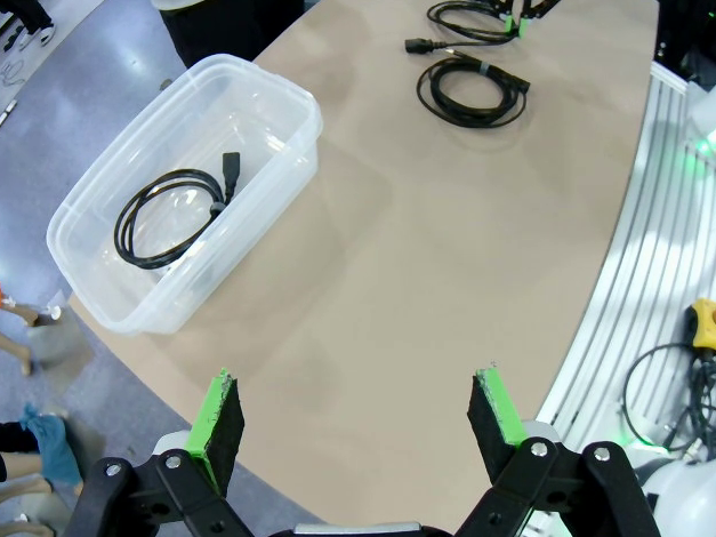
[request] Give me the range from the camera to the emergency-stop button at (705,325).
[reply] 49.5 cm
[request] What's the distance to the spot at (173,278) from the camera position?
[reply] 36.9 cm
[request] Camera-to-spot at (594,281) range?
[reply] 44.9 cm
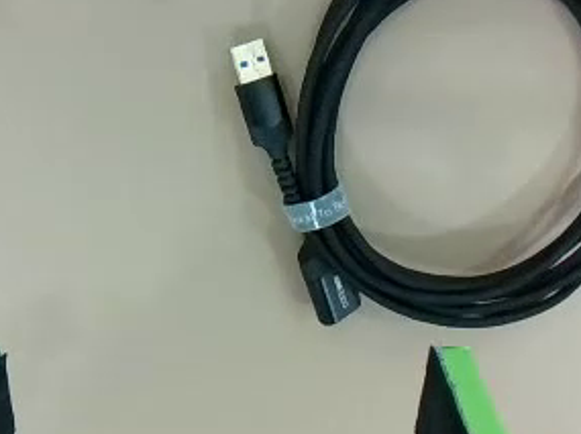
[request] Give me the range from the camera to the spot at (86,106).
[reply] 23.6 cm
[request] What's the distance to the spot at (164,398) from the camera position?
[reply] 28.4 cm
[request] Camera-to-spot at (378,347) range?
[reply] 29.5 cm
